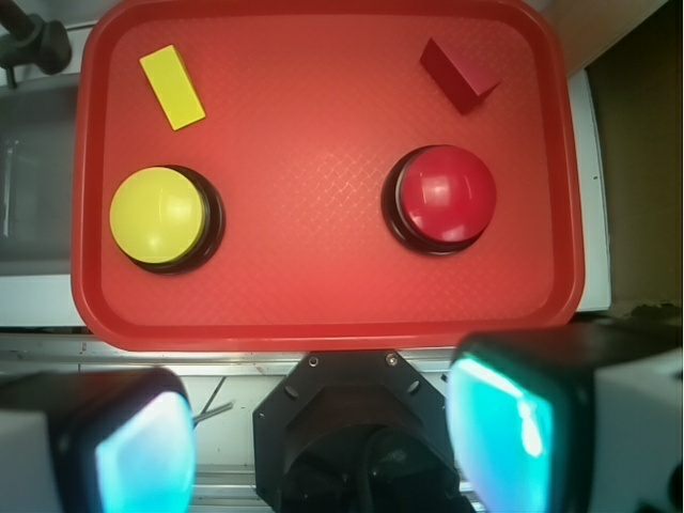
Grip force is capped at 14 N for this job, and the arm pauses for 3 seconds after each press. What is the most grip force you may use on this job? I may use at most 14 N of grip force.
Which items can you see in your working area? Two dome buttons and two blocks, on a tray
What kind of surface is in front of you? There is a red plastic tray with a textured base and raised, rounded edges.
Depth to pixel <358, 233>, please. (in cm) 28.7 centimeters.
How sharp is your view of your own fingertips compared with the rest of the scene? Fingertips blurry, the rest fairly sharp
